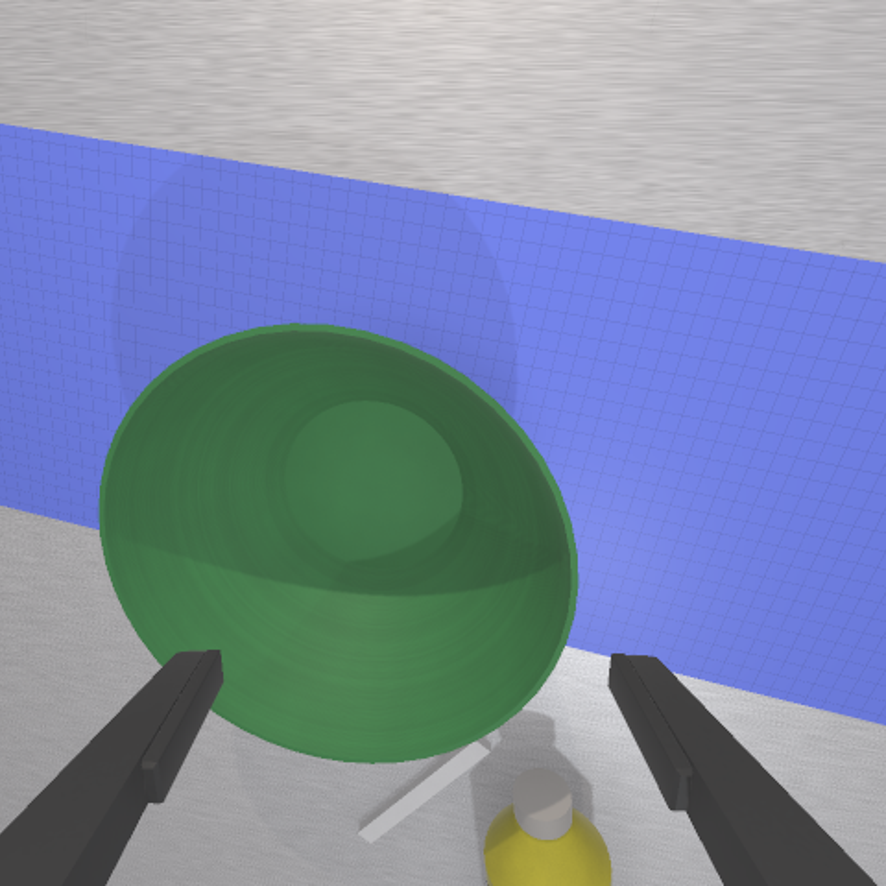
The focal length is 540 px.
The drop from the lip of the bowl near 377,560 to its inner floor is 0.079m.
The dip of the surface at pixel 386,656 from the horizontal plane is 60°.
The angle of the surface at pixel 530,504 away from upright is 27°.
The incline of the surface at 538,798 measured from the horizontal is 90°.
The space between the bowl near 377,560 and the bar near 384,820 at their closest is 0.099m.
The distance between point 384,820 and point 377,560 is 0.193m.
